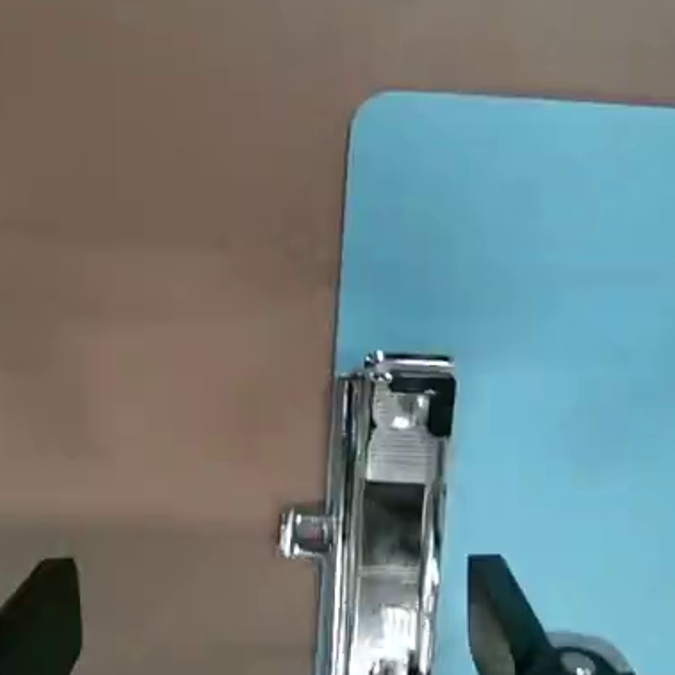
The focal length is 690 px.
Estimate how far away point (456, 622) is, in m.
0.178
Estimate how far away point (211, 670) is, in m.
0.179
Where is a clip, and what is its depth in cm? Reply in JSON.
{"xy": [390, 533], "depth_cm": 17.0}
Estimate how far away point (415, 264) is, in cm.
16.6
